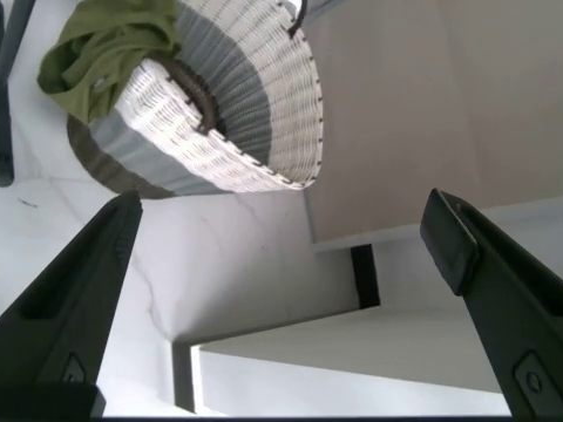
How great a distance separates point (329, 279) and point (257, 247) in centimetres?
35.3

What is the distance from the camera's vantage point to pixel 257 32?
0.763 m

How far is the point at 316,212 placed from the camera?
1.373 meters

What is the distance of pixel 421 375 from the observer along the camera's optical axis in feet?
1.715

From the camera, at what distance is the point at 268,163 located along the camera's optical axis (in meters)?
0.834

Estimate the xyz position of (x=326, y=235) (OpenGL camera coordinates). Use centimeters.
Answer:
(15.4, -8.3, -135.0)

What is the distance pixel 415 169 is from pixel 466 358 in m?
0.664

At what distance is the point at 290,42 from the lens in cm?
75.1

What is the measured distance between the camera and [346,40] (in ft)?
4.256

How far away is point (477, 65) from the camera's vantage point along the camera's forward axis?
3.432ft

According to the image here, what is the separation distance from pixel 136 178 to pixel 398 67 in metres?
0.859

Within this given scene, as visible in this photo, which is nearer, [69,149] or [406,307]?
[69,149]

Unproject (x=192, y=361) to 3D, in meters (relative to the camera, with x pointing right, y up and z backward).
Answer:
(-0.202, -0.341, -0.846)

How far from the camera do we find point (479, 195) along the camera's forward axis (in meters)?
1.046

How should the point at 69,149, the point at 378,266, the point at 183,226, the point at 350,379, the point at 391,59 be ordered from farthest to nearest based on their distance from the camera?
the point at 378,266, the point at 391,59, the point at 183,226, the point at 69,149, the point at 350,379

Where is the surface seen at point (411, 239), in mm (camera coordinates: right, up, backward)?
(435, -97, -1319)

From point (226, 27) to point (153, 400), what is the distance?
0.850m

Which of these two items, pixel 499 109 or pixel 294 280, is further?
pixel 294 280

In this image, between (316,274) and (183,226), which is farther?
(316,274)

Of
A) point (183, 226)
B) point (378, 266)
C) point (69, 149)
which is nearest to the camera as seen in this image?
point (69, 149)

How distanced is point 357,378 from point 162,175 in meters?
0.503

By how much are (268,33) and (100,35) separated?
38.9cm

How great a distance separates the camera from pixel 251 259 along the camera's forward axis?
116.2 centimetres
